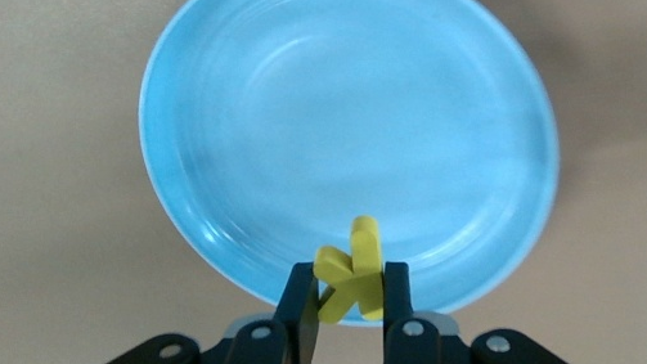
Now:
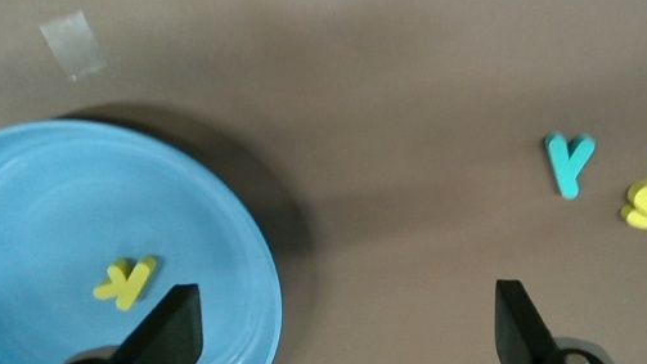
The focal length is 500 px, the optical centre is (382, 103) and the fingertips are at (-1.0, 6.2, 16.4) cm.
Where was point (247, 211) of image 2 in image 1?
[520, 52]
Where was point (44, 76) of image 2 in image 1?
out of view
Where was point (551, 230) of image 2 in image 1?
out of view
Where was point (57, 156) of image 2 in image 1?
[282, 7]
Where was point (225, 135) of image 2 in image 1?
out of view
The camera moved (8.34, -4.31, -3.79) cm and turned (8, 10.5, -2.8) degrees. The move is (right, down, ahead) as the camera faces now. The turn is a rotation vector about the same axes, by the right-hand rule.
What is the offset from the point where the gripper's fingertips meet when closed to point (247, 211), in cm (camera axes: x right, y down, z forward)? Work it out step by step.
In image 1: (520, 52)
Lens distortion: small
Corrected for the turn = (520, 52) rotated by (-8, -10.5, 2.8) degrees = (425, 127)
Parallax in x = 425 − 247 = 178 px
Pixels from centre = 425 − 382 = 43 px
Depth = (focal length × move right − pixels from centre × move ahead) ÷ parallax = (500 × 8.34 − 43 × (-3.79)) ÷ 178 = (4170 − (-162.97)) ÷ 178 = 4332.97 ÷ 178 = 24.3 cm
Right of the camera = (x − centre x) × depth ÷ focal length = (247 − 382) × 24.3 ÷ 500 = -6.6 cm
Down from the camera = (y − centre y) × depth ÷ focal length = (211 − 103) × 24.3 ÷ 500 = 5.2 cm
From the fingertips = (right, down, depth) − fingertips = (-6.6, 5.2, 24.3) − (-1.0, 6.2, 16.4) = (-5.6, -1.0, 7.9) cm
Between the fingers? no
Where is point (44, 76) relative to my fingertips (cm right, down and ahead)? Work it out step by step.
In image 1: out of view, so can't triangulate
Depth by eye ≈ 25.1 cm
Right of the camera ≈ -17.2 cm
Down from the camera ≈ -1.4 cm
From the fingertips = (right, down, depth) − fingertips = (-17.2, -1.4, 25.1) − (-1.0, 6.2, 16.4) = (-16.2, -7.6, 8.7) cm
Between the fingers? no
